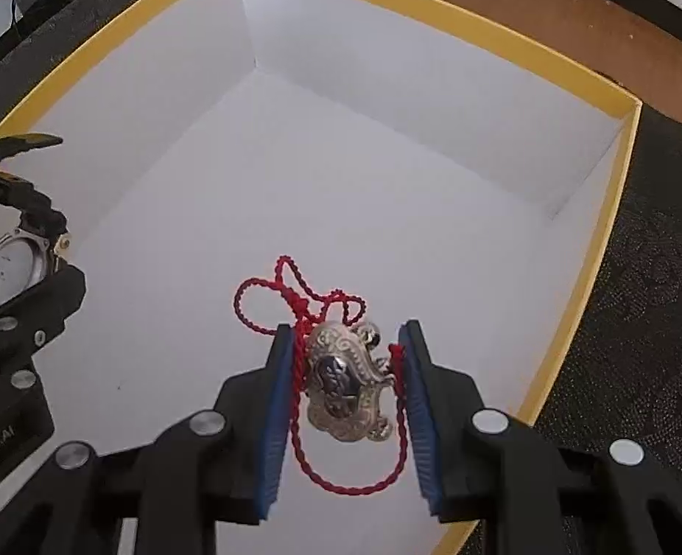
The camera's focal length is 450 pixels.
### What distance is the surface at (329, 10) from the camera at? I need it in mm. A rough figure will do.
213

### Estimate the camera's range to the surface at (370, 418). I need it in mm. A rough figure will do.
120

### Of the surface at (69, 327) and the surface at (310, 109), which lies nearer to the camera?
surface at (69, 327)

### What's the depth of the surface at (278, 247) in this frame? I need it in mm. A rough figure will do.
247

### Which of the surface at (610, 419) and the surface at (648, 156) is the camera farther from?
surface at (648, 156)

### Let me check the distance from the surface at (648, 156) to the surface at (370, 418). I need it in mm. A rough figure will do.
300

